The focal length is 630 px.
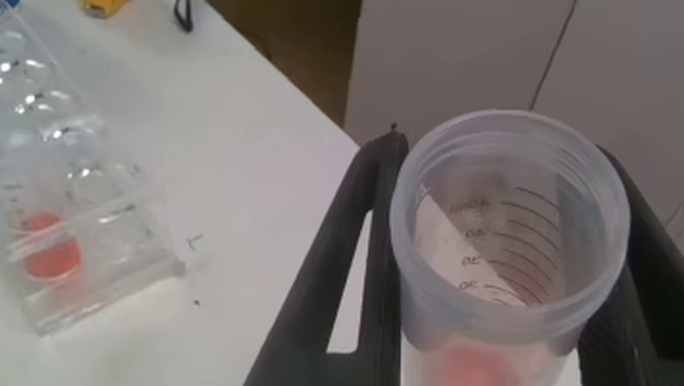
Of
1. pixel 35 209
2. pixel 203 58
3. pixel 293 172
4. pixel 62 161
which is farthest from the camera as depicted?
pixel 203 58

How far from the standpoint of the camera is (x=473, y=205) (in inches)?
4.45

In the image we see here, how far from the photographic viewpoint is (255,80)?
0.542 meters

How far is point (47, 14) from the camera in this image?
575 millimetres

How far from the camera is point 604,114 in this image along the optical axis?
44.54 inches

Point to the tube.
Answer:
(509, 267)

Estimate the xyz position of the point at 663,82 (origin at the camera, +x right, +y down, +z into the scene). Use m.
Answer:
(0.551, -0.191, 1.005)

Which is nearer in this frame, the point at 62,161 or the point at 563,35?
the point at 62,161

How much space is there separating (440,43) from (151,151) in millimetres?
900

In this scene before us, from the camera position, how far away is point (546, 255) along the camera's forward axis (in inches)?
4.40

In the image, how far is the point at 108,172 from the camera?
37.3 cm

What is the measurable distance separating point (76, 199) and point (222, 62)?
0.234 m

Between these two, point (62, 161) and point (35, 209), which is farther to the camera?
point (62, 161)

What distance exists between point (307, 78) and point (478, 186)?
1.709 m

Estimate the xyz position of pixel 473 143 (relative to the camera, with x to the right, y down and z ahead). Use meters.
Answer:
(0.022, -0.008, 0.103)

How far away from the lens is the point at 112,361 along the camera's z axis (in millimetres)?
364

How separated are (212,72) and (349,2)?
5.260ft

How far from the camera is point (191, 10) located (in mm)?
597
